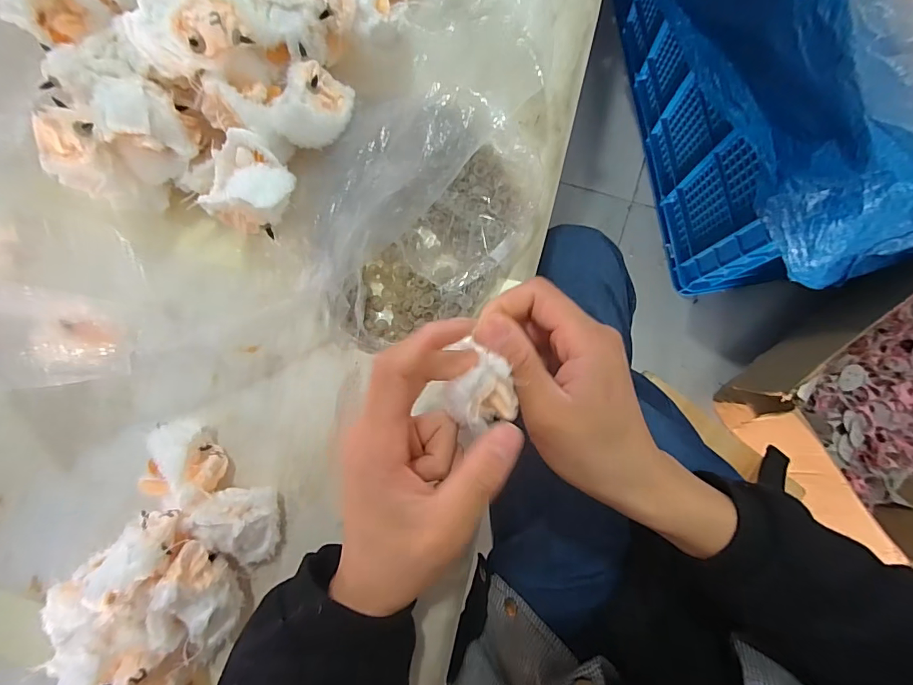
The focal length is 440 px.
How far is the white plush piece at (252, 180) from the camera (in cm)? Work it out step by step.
Edges: (258, 135), (224, 222)
Real size ≈ 5.9 cm
Size in the image = √((258 − 224)² + (222 − 135)²) = 93 px
Distance from the camera = focal length × real size ÷ size in the image = 440 × 5.9 ÷ 93 = 27.9 cm
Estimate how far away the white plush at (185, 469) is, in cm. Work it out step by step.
Edges: (139, 480), (230, 480)
Real size ≈ 6.1 cm
Size in the image = 230 − 139 = 91 px
Distance from the camera = focal length × real size ÷ size in the image = 440 × 6.1 ÷ 91 = 29.5 cm
